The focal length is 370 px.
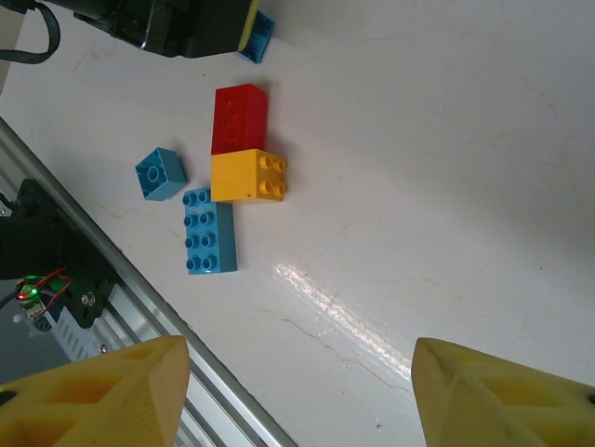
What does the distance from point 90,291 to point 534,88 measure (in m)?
0.388

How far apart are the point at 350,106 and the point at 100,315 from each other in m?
0.308

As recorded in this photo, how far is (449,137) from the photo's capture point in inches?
8.04

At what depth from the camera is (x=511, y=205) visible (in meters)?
0.188

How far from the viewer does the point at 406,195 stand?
0.215m

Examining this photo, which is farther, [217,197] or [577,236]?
[217,197]

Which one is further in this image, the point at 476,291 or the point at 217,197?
the point at 217,197

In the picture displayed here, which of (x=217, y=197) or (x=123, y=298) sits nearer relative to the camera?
(x=217, y=197)

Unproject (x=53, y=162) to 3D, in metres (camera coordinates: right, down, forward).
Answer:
(-0.276, -0.070, 0.413)

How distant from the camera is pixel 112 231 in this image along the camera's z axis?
1.164ft

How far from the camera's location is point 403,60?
0.219 meters

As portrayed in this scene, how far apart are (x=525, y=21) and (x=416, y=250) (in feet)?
0.434

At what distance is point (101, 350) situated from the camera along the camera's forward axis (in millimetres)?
356

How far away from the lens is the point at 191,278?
0.982 ft

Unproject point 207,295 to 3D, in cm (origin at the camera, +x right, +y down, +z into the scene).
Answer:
(-7.0, 5.7, 29.0)

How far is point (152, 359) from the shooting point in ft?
0.250

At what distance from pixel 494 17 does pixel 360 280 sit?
0.540 ft

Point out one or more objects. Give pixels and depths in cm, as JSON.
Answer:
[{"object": "loose legos", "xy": [240, 119], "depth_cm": 25.1}]
